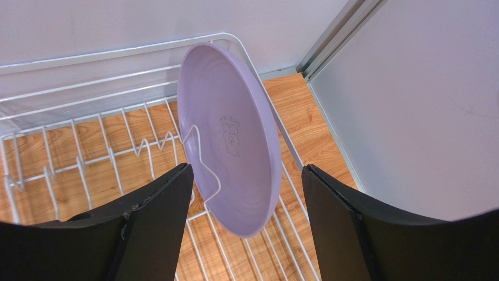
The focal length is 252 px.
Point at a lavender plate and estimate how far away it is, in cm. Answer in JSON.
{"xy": [231, 146], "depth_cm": 27.4}
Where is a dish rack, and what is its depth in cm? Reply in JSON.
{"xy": [140, 146], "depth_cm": 32.4}
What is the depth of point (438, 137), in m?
0.320
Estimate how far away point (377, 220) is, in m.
0.063
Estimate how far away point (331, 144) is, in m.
0.424
